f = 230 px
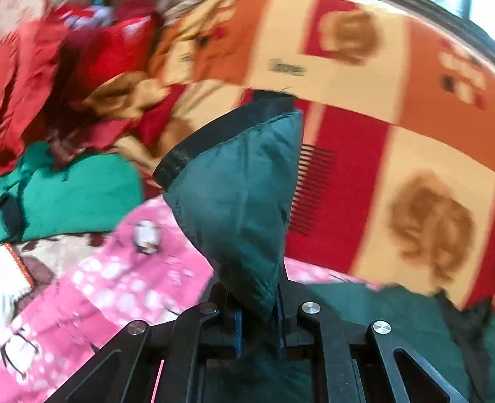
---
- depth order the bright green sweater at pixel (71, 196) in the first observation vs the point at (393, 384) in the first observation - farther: The bright green sweater at pixel (71, 196) in the first observation.
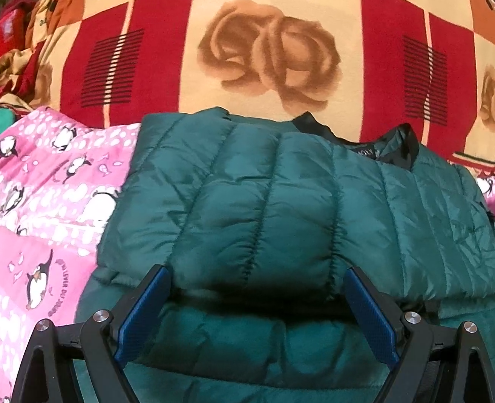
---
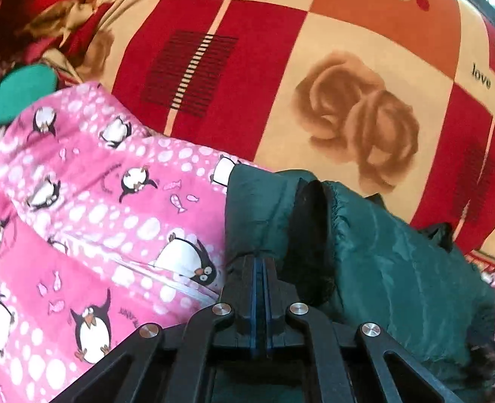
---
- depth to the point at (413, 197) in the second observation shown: 6.9 inches.
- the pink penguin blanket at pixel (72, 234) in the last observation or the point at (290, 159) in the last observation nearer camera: The pink penguin blanket at pixel (72, 234) in the last observation.
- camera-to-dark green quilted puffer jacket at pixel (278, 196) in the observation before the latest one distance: 6.1 inches.
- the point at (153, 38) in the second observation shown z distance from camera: 11.2 inches.
